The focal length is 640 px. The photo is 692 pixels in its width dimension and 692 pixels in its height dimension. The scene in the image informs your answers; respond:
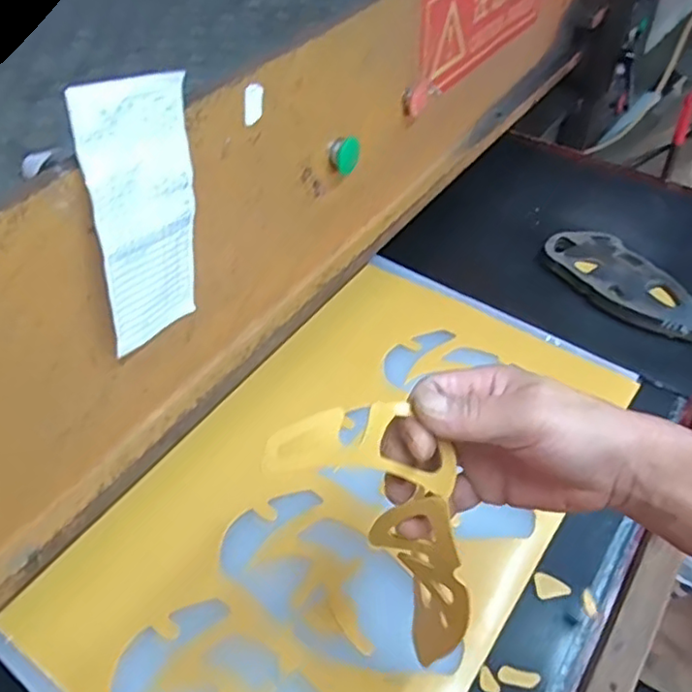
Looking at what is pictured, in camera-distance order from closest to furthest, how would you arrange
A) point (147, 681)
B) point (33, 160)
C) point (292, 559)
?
point (33, 160) → point (147, 681) → point (292, 559)

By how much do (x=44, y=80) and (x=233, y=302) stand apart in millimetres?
257

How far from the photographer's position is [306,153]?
64.9cm

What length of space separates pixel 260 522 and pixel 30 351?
25.7 cm

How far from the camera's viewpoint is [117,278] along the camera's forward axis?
0.486 meters

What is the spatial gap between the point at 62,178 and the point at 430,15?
0.517 m

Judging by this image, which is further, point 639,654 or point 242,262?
point 242,262

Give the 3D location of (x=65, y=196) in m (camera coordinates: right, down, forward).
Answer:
(-0.190, -0.101, 0.431)

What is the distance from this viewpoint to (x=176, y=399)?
0.615 metres

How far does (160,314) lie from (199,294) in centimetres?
5.0

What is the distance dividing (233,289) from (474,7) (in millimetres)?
503

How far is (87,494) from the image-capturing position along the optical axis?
0.551 metres

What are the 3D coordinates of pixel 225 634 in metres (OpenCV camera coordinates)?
(-0.099, 0.237, 0.524)

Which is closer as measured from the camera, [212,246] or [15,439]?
[15,439]

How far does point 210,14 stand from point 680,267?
708 millimetres

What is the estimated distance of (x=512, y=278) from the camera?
88.9 cm

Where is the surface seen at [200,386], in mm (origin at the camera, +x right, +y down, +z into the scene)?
(-145, 40, 635)

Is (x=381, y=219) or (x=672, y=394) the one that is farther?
(x=381, y=219)

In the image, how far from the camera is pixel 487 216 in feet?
3.049

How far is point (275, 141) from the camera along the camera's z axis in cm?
59.5

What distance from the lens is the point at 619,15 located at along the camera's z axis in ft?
3.923

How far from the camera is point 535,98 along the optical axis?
42.80 inches

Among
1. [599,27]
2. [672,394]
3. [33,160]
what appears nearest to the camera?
[33,160]
